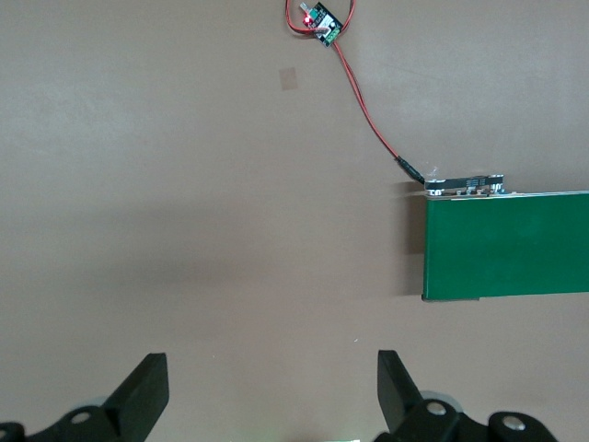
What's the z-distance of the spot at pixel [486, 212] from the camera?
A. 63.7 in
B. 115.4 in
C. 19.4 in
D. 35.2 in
C. 19.4 in
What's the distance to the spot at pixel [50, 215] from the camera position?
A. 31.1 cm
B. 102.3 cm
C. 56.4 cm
C. 56.4 cm
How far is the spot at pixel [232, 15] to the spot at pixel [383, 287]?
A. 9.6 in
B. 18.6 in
B. 18.6 in
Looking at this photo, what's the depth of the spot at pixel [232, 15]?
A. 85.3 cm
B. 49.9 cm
B. 49.9 cm
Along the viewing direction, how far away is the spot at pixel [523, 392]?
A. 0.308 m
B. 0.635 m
B. 0.635 m
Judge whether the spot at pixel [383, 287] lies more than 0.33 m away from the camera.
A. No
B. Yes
B. Yes
